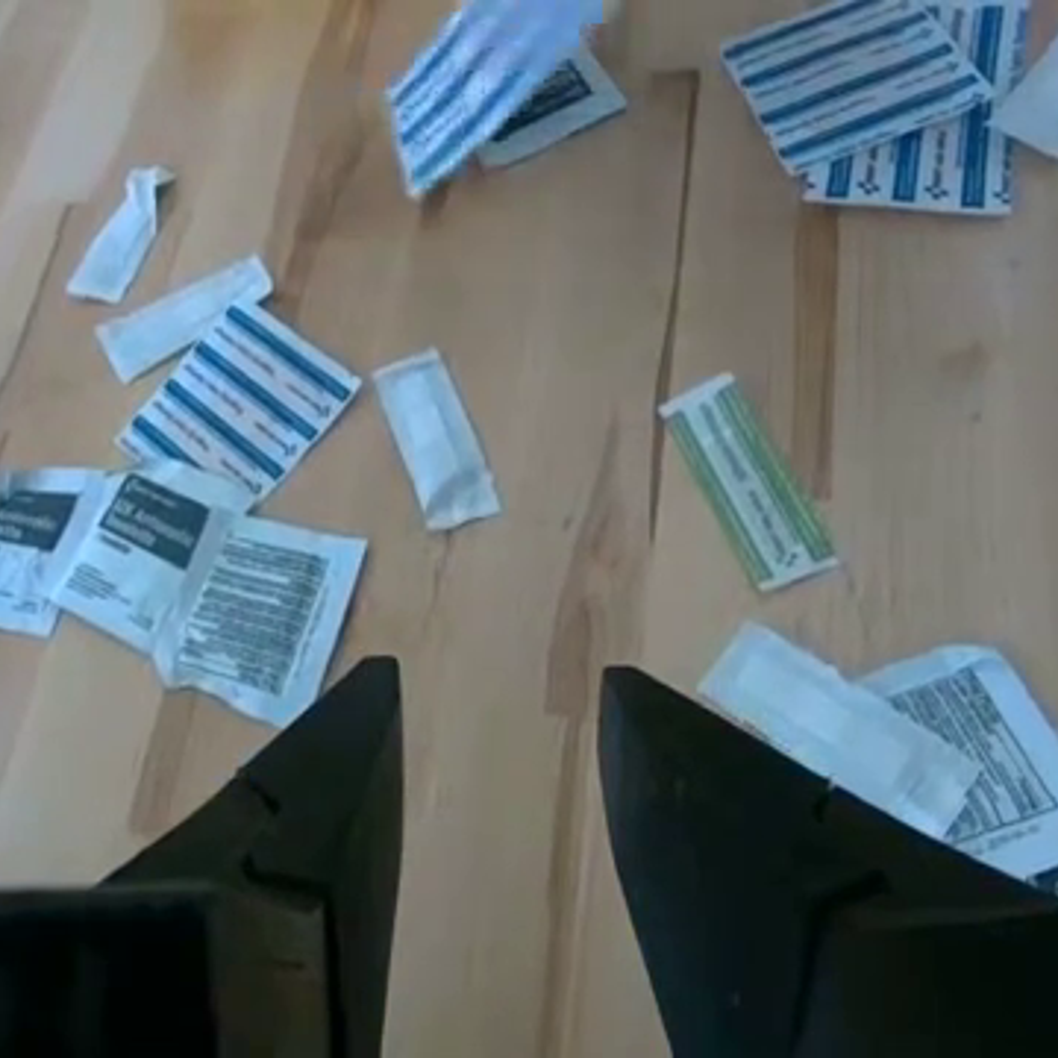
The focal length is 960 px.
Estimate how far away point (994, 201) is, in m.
0.26
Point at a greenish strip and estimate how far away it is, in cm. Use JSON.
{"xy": [756, 568], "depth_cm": 24.0}
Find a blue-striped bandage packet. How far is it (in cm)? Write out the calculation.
Location: (254, 395)
Endpoints: (192, 466), (302, 339)
Apparent size = sqrt((302 - 192)**2 + (466 - 339)**2) = 168 px
Actual size ~ 5.3 cm
Distance = focal length * actual size / apparent size = 960 * 5.3 / 168 = 30.3 cm
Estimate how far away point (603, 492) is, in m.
0.26
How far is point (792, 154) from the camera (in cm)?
28.6
